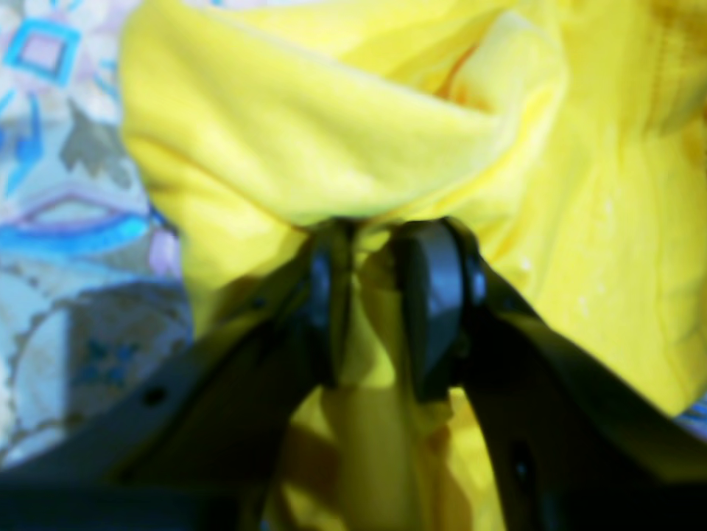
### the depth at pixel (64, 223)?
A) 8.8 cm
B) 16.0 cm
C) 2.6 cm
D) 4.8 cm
A)

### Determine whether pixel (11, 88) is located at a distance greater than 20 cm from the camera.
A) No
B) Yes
A)

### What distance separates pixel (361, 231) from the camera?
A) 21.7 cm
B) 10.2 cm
B)

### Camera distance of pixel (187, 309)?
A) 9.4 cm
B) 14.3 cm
A)

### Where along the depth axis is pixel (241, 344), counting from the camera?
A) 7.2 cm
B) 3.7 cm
A)

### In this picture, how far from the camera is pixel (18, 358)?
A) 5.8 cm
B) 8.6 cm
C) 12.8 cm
B)

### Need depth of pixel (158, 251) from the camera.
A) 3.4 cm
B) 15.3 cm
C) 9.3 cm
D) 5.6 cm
C)

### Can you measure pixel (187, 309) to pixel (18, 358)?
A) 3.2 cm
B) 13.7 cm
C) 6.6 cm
A)

